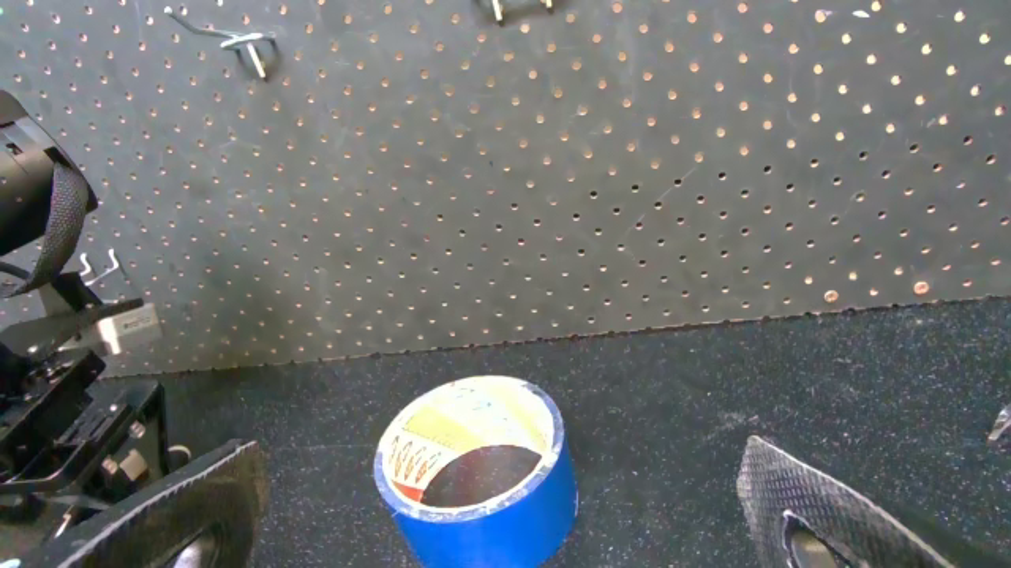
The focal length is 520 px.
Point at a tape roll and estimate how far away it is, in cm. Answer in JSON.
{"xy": [471, 467], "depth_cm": 28.8}
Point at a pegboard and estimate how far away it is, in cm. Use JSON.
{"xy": [605, 166], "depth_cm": 31.8}
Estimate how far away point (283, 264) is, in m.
0.389
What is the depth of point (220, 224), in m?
0.382
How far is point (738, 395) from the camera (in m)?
0.299
